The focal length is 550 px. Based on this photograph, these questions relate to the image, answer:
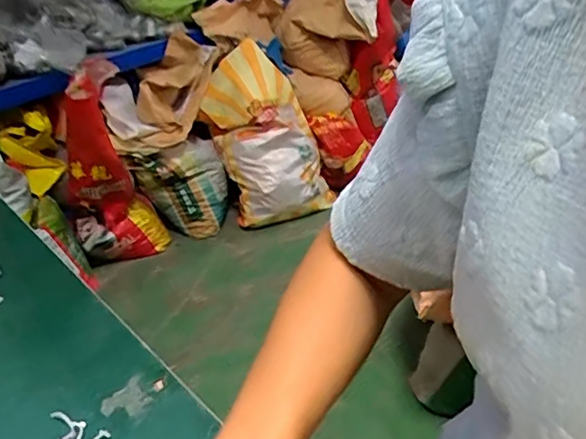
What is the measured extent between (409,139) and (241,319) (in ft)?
4.55

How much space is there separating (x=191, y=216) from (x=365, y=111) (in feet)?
2.44

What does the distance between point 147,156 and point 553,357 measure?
172.9 cm

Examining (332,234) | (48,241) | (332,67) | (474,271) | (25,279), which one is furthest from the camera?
(332,67)

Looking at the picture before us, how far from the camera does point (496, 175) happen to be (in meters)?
0.23

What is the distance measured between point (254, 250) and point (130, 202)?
432mm

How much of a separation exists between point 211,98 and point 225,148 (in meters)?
0.18

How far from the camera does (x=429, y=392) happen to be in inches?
46.00

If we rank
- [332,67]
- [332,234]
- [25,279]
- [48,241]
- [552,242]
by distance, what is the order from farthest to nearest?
[332,67], [48,241], [25,279], [332,234], [552,242]

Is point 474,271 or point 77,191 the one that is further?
point 77,191

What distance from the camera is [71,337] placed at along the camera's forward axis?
0.45 metres

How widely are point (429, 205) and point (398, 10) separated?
84.49 inches

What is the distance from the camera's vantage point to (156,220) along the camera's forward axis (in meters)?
1.89

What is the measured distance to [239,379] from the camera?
1409 millimetres

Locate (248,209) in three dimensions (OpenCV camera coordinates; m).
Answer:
(-0.156, -0.036, 1.940)

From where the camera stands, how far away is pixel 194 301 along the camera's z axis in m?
1.65

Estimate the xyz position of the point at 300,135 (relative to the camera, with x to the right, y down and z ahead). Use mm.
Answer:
(27, -294, 1926)

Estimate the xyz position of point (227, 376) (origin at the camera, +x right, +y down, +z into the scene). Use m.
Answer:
(-0.164, 0.395, 1.393)

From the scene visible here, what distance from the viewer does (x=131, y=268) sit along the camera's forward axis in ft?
5.95

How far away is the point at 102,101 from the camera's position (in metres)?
1.76

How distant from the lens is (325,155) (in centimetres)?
198.9

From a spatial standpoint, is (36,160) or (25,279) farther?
(36,160)

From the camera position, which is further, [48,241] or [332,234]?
[48,241]
